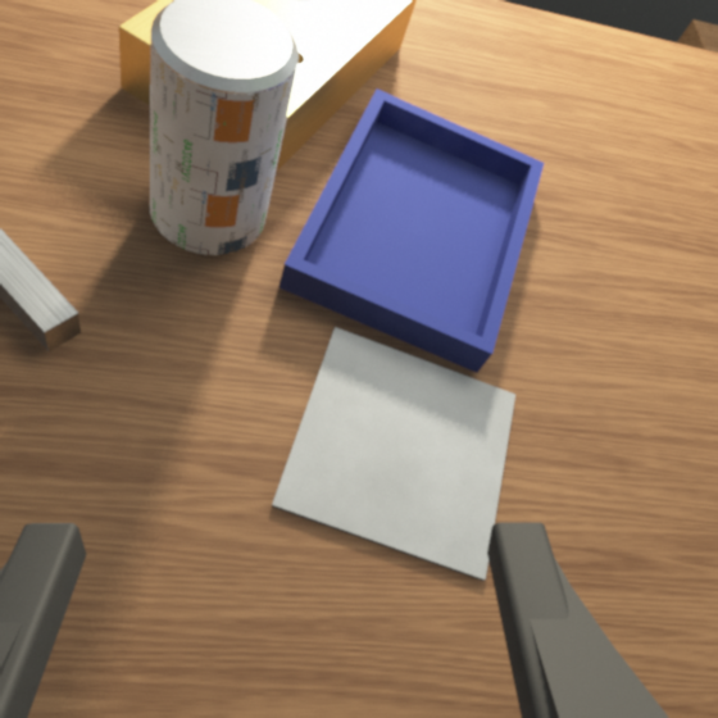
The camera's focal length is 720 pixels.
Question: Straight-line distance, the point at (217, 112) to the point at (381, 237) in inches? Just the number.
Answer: 5.9

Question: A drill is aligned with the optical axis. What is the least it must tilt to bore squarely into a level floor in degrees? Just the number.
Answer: 34

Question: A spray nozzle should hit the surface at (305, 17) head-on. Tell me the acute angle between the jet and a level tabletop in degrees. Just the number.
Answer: 90

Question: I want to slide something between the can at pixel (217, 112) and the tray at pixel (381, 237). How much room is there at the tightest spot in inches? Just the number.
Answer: 0.9

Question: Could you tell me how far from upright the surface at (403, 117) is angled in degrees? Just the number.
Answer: 1

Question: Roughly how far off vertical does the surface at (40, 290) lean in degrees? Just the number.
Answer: 90

